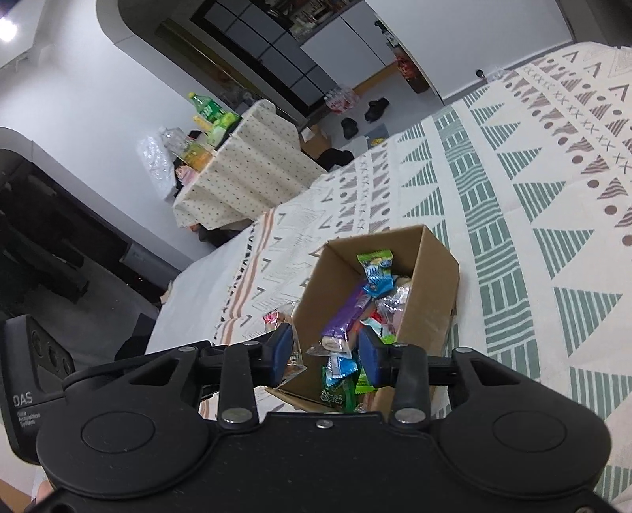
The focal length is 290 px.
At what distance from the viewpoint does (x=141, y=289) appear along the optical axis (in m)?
2.46

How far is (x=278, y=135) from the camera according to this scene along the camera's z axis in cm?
103.7

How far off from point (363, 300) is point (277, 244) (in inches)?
17.15

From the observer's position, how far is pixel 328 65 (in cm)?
227.2

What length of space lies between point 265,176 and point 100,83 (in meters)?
1.51

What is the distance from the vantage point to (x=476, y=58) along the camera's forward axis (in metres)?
1.07

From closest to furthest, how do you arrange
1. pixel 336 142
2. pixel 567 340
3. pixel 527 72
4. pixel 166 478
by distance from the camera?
pixel 166 478 < pixel 567 340 < pixel 527 72 < pixel 336 142

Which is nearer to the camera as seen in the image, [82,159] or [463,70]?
[463,70]

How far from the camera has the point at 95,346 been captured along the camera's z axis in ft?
6.29

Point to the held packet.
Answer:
(279, 320)

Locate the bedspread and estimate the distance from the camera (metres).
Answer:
(533, 205), 0.291 metres

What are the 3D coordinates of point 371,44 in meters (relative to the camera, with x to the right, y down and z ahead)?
(0.415, -1.878, 2.040)

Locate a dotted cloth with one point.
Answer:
[245, 170]

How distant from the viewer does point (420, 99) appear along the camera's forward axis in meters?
1.61

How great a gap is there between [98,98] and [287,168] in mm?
1491

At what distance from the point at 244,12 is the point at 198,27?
1.910 feet

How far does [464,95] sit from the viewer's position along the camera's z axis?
1.22m

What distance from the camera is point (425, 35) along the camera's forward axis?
1.05m

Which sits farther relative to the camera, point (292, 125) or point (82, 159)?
point (82, 159)

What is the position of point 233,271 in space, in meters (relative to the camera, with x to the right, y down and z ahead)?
(-0.277, 0.037, 0.875)
